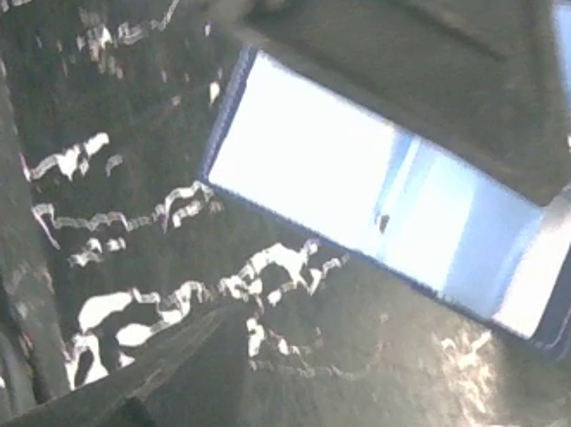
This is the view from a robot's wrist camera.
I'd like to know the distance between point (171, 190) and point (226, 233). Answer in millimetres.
31 mm
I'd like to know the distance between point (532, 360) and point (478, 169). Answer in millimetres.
98 mm
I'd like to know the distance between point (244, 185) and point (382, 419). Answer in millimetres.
99 mm
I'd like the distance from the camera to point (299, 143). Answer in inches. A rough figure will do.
11 in
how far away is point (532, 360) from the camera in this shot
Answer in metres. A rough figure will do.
0.23 m
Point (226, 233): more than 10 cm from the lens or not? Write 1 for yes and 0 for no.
1
